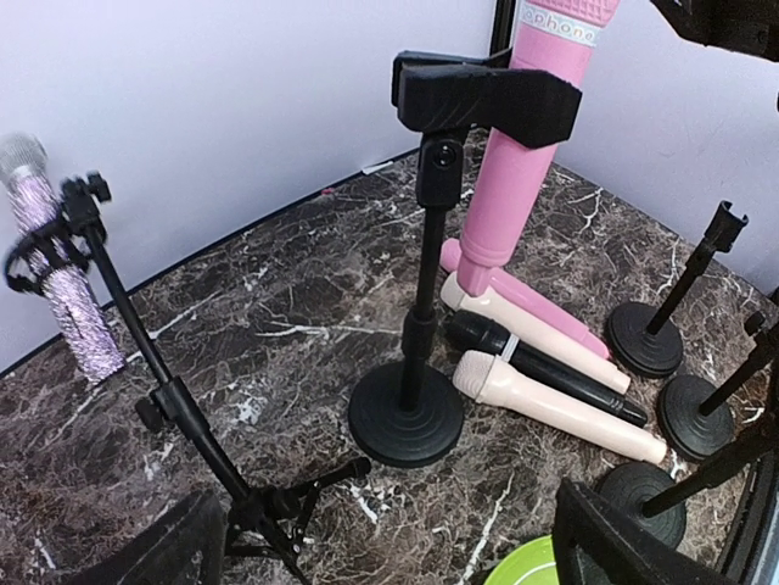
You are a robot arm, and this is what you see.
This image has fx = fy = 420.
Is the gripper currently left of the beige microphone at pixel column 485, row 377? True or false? true
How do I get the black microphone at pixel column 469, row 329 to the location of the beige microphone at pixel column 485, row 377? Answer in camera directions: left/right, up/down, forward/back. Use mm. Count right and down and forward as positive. [6, 40, -45]
